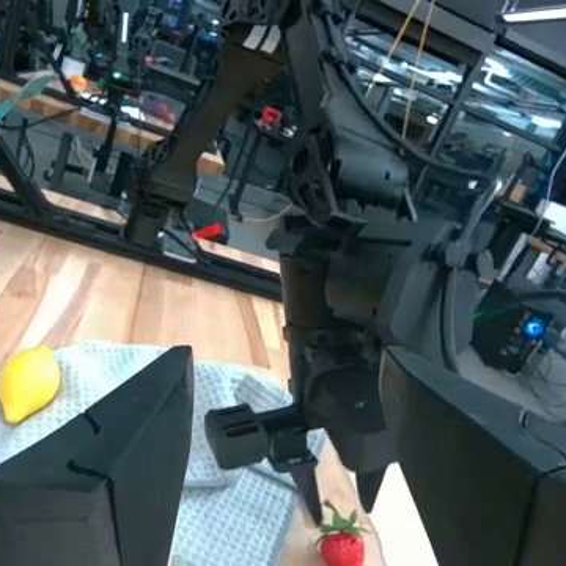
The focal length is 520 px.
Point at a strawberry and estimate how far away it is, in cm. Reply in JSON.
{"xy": [334, 543], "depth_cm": 37.6}
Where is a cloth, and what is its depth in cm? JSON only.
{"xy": [235, 511], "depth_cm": 38.3}
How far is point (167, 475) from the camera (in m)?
0.081
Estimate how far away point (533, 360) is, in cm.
369.6
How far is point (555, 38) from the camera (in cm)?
397.1
